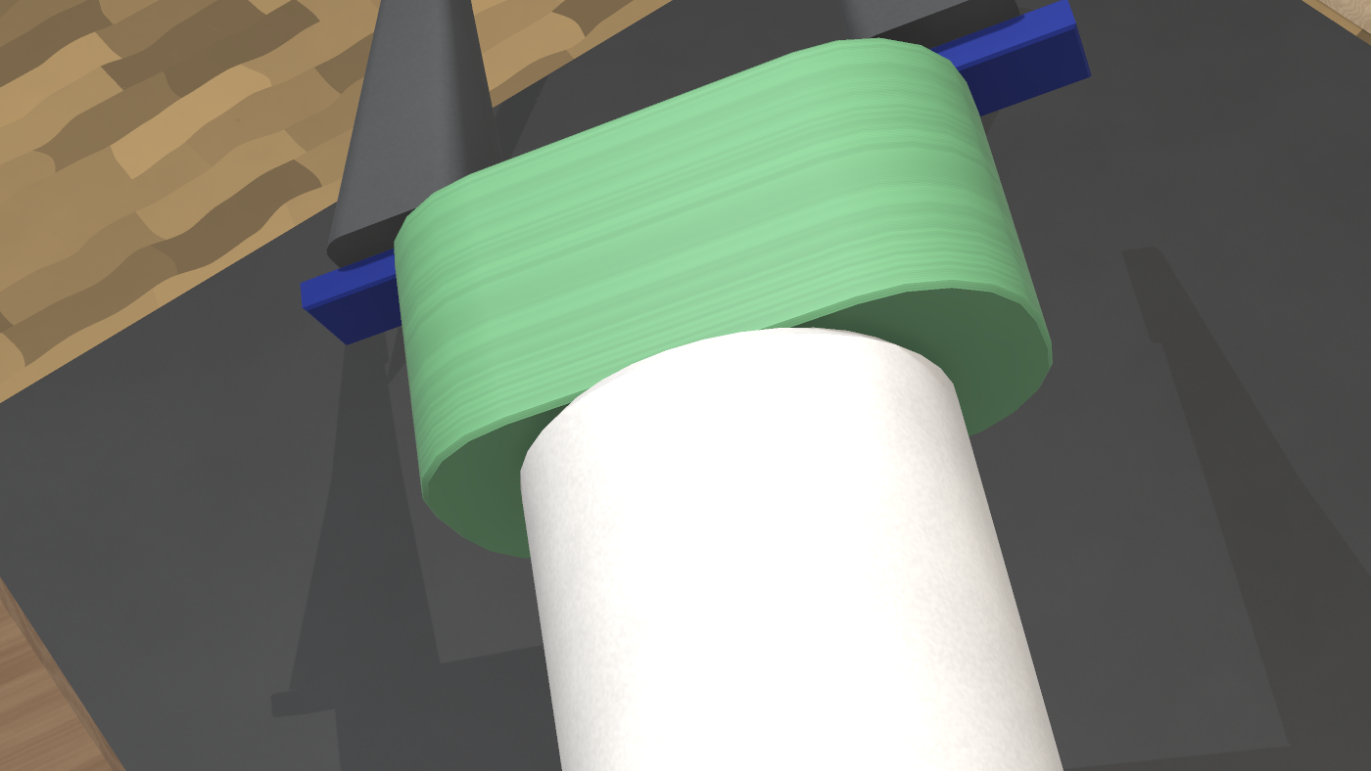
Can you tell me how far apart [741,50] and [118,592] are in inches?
10.57

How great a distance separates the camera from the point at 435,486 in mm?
283

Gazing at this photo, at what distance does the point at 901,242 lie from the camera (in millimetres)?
261

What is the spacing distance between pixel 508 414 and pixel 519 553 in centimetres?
4.5

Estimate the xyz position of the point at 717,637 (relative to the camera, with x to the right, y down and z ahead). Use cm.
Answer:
(0.4, 3.2, 23.6)

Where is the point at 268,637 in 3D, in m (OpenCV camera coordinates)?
(-0.112, 0.068, 0.506)

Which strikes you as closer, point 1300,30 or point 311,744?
point 311,744

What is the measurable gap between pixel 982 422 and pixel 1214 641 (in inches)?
9.06

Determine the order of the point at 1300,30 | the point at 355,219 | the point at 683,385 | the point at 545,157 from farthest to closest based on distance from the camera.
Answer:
the point at 1300,30 → the point at 355,219 → the point at 545,157 → the point at 683,385

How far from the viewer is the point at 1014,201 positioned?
1.930 ft

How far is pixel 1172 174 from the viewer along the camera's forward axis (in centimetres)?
59.3

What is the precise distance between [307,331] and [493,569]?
0.10 m

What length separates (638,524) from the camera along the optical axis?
24.8 centimetres

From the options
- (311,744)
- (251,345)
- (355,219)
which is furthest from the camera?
(251,345)

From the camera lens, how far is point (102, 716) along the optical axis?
49.3 centimetres

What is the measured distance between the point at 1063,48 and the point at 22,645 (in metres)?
0.23

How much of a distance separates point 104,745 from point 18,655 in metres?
0.06

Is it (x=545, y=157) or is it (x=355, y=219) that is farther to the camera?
(x=355, y=219)

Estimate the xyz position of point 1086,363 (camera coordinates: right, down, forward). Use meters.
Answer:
(0.117, -0.006, 0.551)

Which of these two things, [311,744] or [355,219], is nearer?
[355,219]

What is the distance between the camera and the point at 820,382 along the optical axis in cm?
25.3

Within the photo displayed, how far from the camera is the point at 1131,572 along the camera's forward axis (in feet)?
1.67

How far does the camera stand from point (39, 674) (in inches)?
14.97
